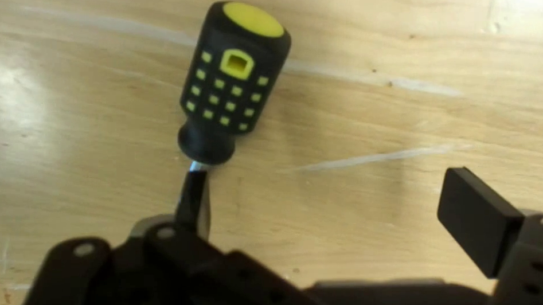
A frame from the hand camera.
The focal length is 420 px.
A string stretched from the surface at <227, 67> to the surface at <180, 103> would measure 2.8 cm.
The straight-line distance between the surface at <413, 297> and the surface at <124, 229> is 15.1 cm.
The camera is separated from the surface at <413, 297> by 9.0 cm.
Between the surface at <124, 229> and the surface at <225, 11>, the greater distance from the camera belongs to the surface at <124, 229>.
